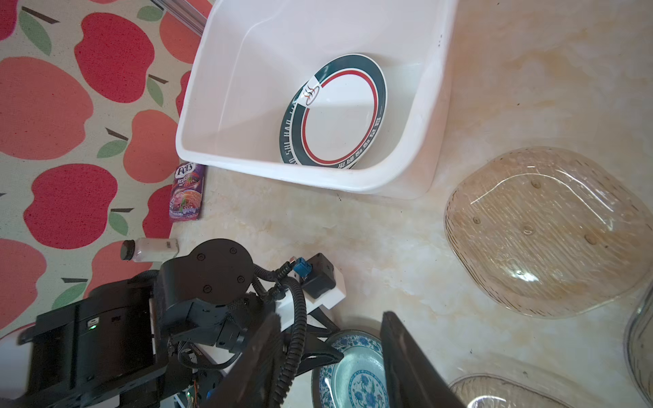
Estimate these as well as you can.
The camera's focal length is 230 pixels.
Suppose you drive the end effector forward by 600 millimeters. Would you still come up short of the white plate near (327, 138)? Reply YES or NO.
NO.
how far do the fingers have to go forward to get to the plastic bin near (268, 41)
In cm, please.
Approximately 37 centimeters.
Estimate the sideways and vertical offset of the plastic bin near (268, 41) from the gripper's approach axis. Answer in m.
0.09 meters to the left; 0.13 meters up.
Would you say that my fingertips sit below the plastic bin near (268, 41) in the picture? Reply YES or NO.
YES.
